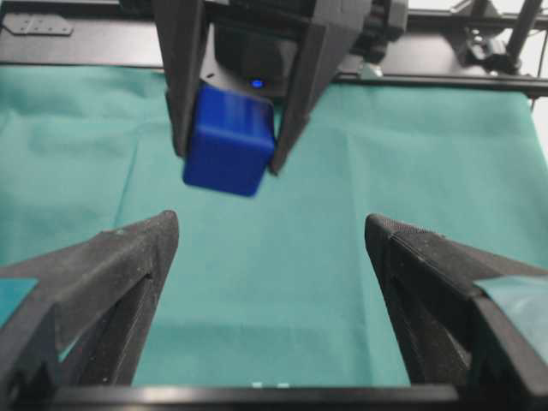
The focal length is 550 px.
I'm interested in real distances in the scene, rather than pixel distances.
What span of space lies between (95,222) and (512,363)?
19.28 inches

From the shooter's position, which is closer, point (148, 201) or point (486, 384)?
point (486, 384)

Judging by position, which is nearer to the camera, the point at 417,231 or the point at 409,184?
the point at 417,231

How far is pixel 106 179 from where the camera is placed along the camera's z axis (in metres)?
0.57

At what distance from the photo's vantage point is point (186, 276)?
1.627 ft

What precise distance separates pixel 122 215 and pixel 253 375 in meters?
0.21

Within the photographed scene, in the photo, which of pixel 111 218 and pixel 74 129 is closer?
pixel 111 218

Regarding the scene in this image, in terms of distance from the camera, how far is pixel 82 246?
12.2 centimetres

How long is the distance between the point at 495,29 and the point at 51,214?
0.66m

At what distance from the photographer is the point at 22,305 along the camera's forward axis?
0.09m

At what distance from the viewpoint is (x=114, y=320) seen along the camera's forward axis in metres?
0.13

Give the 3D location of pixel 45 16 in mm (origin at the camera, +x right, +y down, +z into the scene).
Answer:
(-315, -267, 781)

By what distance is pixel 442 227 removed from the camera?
1.788 ft

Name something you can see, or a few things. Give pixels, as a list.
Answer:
- block (229, 147)

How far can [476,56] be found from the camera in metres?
0.74

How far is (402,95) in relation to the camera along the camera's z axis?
2.212ft

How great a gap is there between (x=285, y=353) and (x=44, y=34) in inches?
22.39

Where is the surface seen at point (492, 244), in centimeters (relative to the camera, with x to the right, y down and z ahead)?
(22.4, 4.2, 53.3)
